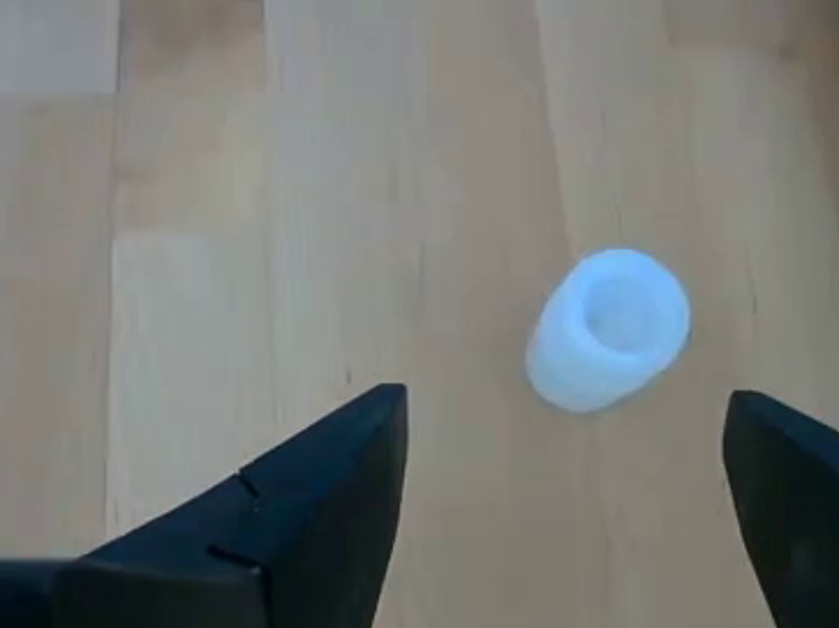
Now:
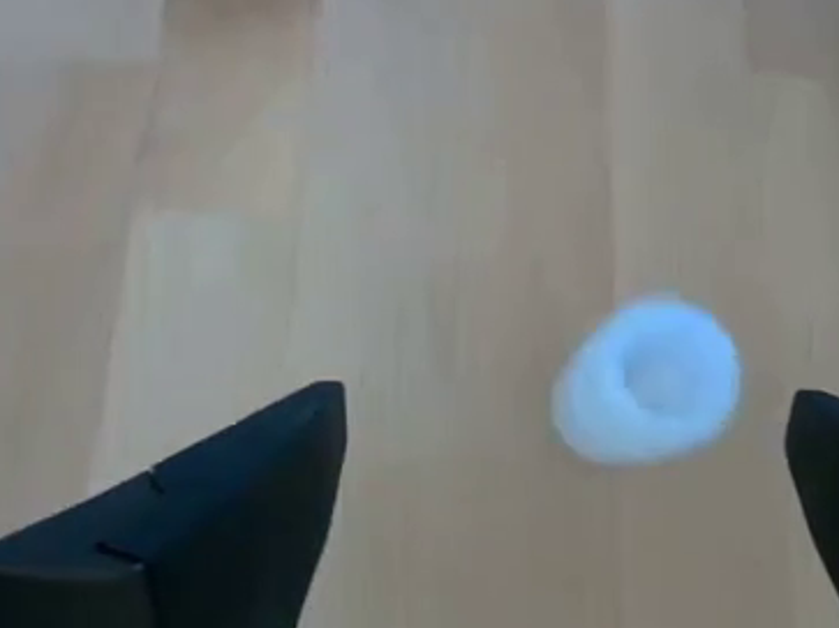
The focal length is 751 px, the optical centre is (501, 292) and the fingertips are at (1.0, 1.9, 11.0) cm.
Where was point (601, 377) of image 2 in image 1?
[567, 326]
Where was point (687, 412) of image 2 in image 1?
[647, 345]
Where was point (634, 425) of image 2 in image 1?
[602, 366]
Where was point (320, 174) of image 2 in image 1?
[284, 181]
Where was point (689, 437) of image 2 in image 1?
[653, 369]
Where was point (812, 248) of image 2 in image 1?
[743, 199]
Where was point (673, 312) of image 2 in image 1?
[623, 259]
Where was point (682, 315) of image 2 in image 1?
[632, 260]
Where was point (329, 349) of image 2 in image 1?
[314, 344]
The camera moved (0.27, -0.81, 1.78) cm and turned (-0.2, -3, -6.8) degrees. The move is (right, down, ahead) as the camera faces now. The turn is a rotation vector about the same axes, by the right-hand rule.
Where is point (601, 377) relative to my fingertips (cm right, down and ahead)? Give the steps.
Match in image 1: (567, 326)
Lens distortion: small
With the camera's turn undone = (567, 326) rotated by (0.2, 3, 6.8) degrees = (602, 334)
Shift in y = 334 - 377 = -43 px
Pixels from centre = 334 - 292 = 42 px
Depth = (focal length * move down - pixels from centre * move ahead) / shift = (751 * (-0.81) - 42 * 1.78) / (-43) = (-608.31 - 74.76) / (-43) = -683.07 / (-43) = 15.9 cm
Right of the camera = (x - centre x) * depth / focal length = (601 - 501) * 15.9 / 751 = 2.1 cm
Down from the camera = (y - centre y) * depth / focal length = (377 - 292) * 15.9 / 751 = 1.8 cm
From the fingertips = (right, down, depth) - fingertips = (2.1, 1.8, 15.9) - (1.0, 1.9, 11.0) = (1.1, -0.1, 4.9) cm
If I closed now, would that point be between the fingertips? no
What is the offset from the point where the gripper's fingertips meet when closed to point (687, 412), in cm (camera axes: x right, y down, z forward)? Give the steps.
Match in image 1: (647, 345)
Lens distortion: small
With the camera's turn undone = (647, 345) rotated by (0.2, 3, 6.8) degrees = (681, 362)
Shift in y = 362 - 412 = -50 px
Pixels from centre = 362 - 292 = 70 px
Depth = (focal length * move down - pixels from centre * move ahead) / shift = (751 * (-0.81) - 70 * 1.78) / (-50) = (-608.31 - 124.6) / (-50) = -732.91 / (-50) = 14.7 cm
Right of the camera = (x - centre x) * depth / focal length = (687 - 501) * 14.7 / 751 = 3.6 cm
Down from the camera = (y - centre y) * depth / focal length = (412 - 292) * 14.7 / 751 = 2.3 cm
From the fingertips = (right, down, depth) - fingertips = (3.6, 2.3, 14.7) - (1.0, 1.9, 11.0) = (2.6, 0.4, 3.7) cm
If I closed now, would that point be between the fingertips? no
